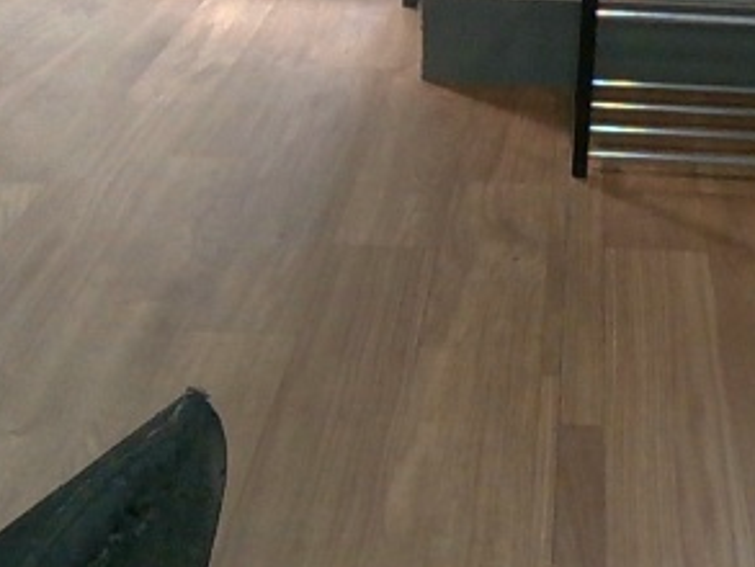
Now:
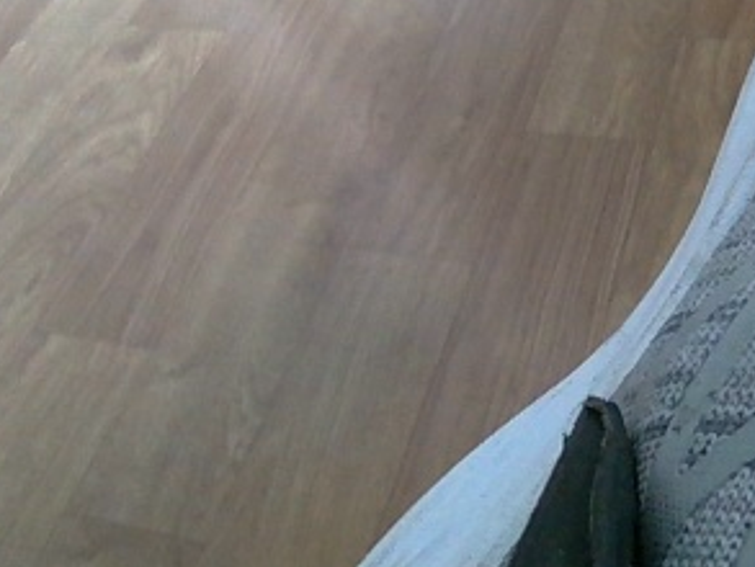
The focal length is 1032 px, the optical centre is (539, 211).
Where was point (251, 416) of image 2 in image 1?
out of view
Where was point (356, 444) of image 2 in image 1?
out of view
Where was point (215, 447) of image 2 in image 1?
out of view
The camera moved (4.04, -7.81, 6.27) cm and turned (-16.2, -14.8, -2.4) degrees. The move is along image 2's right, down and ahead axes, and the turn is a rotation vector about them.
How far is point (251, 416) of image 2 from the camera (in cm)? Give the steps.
Match in image 1: out of view, so can't triangulate
Depth ≈ 66.9 cm
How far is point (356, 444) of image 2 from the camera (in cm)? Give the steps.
Match in image 1: out of view, so can't triangulate
Depth ≈ 64.3 cm
